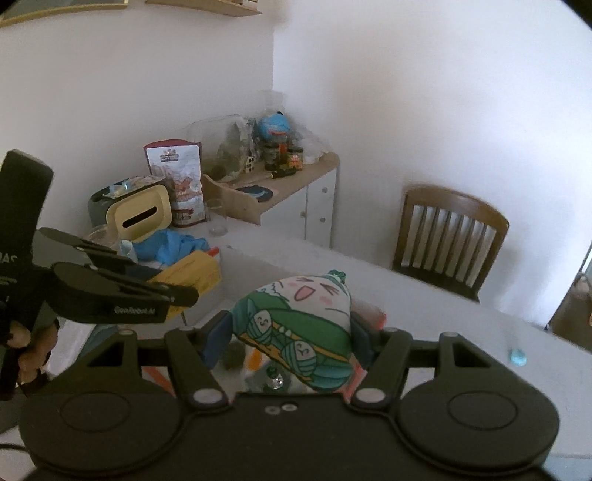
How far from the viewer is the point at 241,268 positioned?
424mm

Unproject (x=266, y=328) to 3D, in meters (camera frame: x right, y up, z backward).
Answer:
(-0.012, -0.036, -0.126)

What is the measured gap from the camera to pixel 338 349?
0.384 ft

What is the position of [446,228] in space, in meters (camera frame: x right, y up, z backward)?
(0.624, 0.098, -0.986)

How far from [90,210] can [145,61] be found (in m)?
0.455

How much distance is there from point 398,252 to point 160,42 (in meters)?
1.174

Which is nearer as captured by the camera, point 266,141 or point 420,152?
point 420,152

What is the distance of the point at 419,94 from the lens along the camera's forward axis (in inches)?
33.08

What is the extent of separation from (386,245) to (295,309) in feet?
3.904

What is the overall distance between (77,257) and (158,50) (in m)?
0.786

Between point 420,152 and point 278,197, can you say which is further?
point 420,152

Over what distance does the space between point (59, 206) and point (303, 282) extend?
728 millimetres

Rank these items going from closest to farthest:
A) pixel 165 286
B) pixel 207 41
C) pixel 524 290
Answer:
pixel 165 286 < pixel 207 41 < pixel 524 290

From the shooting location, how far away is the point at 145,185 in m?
0.551

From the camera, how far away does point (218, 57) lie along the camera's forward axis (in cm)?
79.0

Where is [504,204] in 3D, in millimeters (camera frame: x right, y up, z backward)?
(859, 196, -855)

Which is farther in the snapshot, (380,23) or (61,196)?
(380,23)

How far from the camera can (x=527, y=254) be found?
87.2 centimetres

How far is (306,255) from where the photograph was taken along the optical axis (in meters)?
0.598

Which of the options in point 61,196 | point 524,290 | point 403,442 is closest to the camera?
point 403,442

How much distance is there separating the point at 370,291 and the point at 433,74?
876mm

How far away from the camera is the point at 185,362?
71 mm

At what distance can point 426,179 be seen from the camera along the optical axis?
3.265 ft
